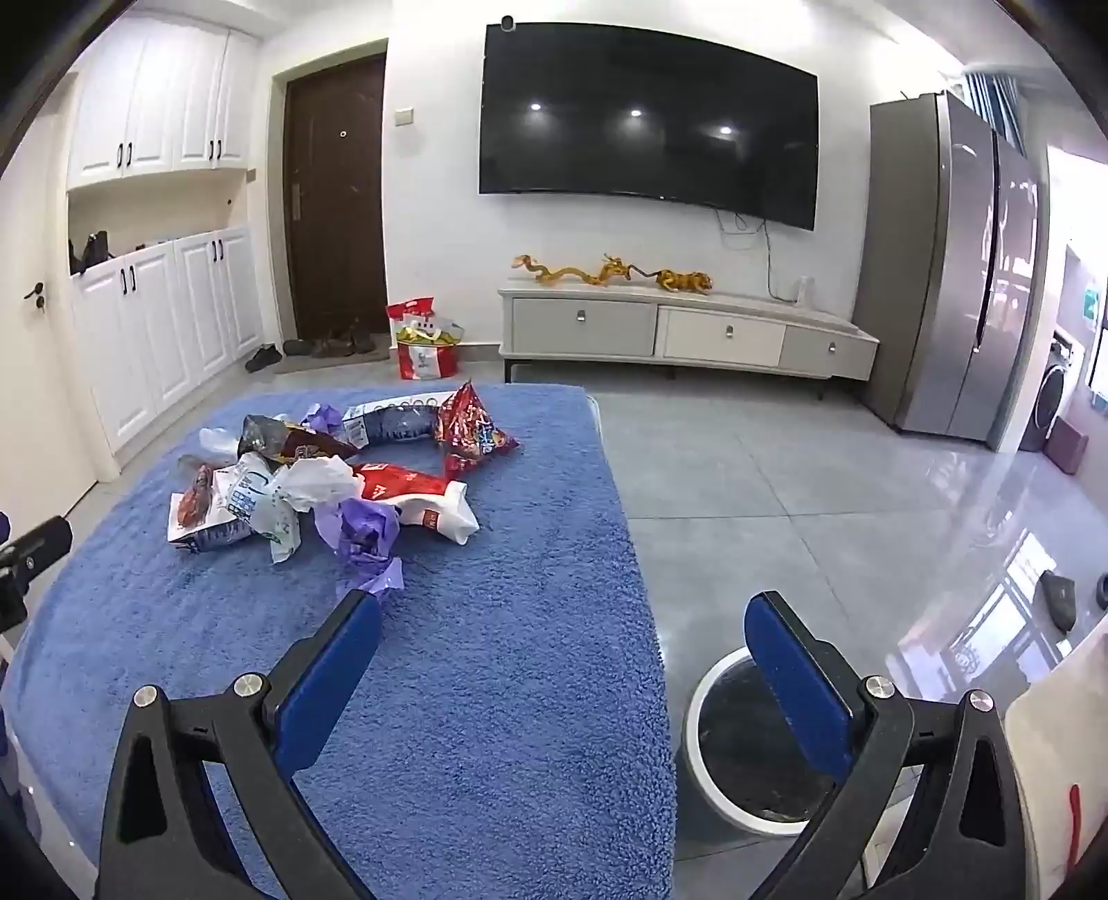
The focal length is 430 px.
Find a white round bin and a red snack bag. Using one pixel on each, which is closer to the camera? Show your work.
White round bin: at (728, 751), depth ≈ 46.2 cm
Red snack bag: at (467, 429), depth ≈ 36.6 cm
Depths: 36.6 < 46.2
Closer to the camera: red snack bag
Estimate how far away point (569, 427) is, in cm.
45.2
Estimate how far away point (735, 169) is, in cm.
143.6
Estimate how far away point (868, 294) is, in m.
1.660
